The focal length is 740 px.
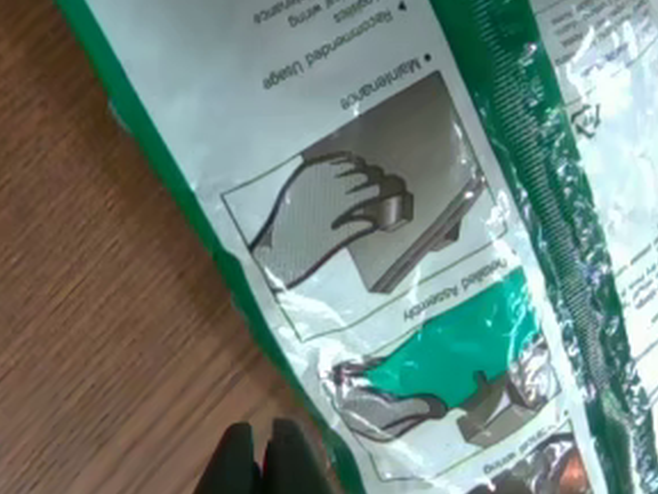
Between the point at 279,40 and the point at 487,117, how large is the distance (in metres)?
0.049

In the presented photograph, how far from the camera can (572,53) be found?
165 millimetres

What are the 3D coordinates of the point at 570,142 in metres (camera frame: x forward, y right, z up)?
(0.171, 0.054, 0.024)

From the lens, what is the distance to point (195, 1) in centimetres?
13.5

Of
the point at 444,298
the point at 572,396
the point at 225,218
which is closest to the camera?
the point at 225,218

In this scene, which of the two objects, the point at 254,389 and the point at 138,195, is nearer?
the point at 138,195

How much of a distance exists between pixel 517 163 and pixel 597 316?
0.158 ft

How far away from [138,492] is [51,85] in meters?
0.093

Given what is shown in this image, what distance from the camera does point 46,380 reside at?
0.510 feet

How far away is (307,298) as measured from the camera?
0.161 metres

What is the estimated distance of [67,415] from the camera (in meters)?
0.159

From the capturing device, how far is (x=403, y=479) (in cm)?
18.1

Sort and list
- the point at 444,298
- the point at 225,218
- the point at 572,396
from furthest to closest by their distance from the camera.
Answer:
the point at 572,396 → the point at 444,298 → the point at 225,218

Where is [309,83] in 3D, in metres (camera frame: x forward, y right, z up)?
(0.146, -0.004, 0.033)

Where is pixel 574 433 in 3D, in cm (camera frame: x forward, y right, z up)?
(19.7, 6.2, -4.7)

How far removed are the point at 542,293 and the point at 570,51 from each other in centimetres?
5.6

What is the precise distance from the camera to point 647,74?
0.178 m

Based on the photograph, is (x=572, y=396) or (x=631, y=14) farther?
(x=572, y=396)

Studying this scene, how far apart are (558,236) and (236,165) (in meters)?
0.079

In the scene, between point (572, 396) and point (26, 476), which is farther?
point (572, 396)

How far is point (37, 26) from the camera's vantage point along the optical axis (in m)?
0.136

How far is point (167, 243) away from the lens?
6.24 inches

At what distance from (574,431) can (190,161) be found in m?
0.121
